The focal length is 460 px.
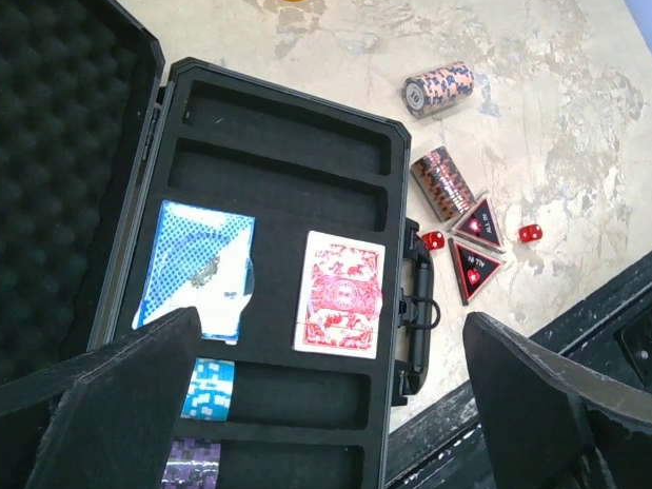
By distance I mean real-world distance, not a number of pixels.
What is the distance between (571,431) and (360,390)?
0.296 metres

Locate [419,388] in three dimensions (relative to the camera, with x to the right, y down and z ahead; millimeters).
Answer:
(83, 127, 398)

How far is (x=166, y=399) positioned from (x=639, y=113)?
2.382 feet

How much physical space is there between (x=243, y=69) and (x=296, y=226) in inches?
6.99

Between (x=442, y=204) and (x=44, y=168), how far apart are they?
326 mm

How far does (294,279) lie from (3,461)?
0.279 m

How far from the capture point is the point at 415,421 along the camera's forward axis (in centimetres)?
41.2

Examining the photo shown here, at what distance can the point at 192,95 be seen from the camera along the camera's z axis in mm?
375

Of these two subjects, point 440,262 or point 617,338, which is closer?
point 440,262

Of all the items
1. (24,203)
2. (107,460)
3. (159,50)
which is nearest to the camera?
(107,460)

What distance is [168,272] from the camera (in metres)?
0.310

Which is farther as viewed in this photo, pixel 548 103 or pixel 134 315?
pixel 548 103

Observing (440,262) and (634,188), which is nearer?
(440,262)

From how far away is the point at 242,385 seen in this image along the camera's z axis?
0.337 metres

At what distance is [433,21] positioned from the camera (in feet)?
1.715

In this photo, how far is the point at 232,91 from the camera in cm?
37.2

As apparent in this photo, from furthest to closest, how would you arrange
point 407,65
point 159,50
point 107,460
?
point 407,65 > point 159,50 > point 107,460

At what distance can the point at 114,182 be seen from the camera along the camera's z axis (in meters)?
0.322

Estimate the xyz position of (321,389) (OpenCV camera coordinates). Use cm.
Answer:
(-0.3, 11.3, 35.5)

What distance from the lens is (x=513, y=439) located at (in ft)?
0.331

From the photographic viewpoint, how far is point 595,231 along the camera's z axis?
0.535m

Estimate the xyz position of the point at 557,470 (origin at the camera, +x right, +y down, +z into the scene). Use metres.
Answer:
(0.042, 0.041, 0.079)

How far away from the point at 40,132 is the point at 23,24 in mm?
61
